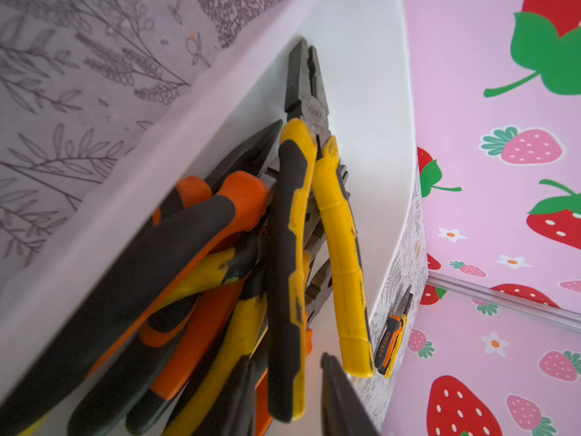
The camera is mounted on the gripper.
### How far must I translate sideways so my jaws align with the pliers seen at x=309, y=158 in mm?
6 mm to the right

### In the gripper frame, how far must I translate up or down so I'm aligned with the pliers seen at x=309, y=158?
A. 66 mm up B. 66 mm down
A. 66 mm up

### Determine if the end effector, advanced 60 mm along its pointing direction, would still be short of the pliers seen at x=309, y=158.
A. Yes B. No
B. No

